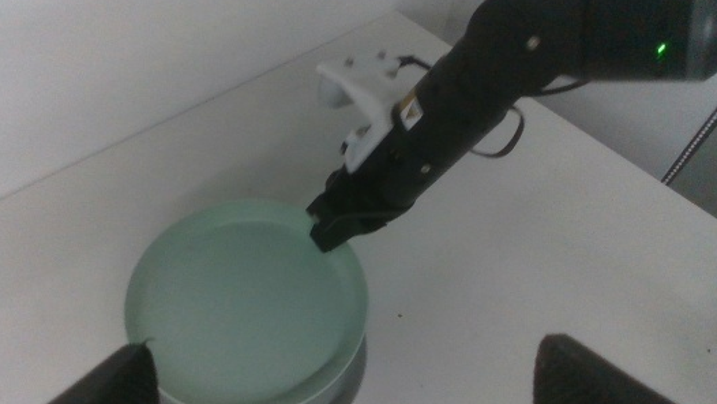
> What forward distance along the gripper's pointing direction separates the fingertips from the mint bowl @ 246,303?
13.4 inches
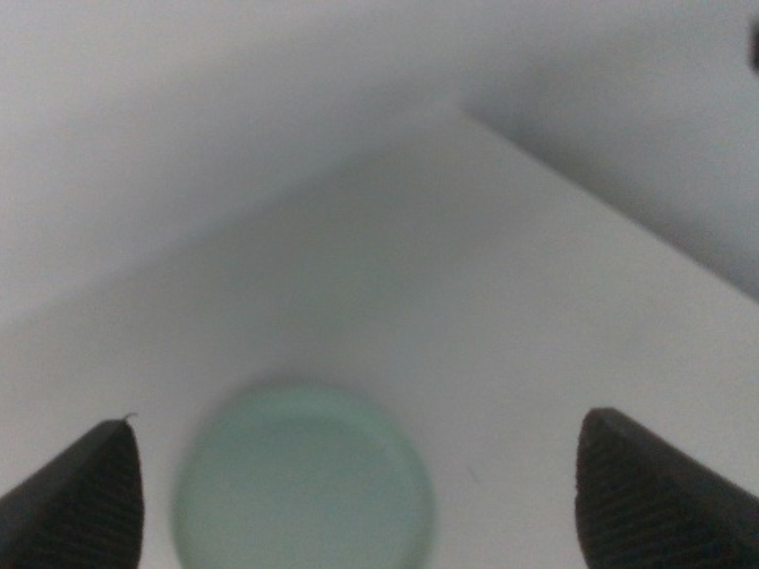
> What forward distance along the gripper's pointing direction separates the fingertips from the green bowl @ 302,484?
13.7 inches
